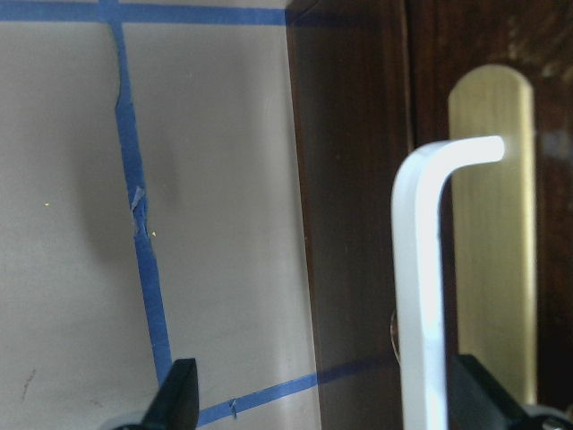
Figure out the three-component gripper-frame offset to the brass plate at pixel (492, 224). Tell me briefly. Should be 52 mm right, 58 mm up and 25 mm back.
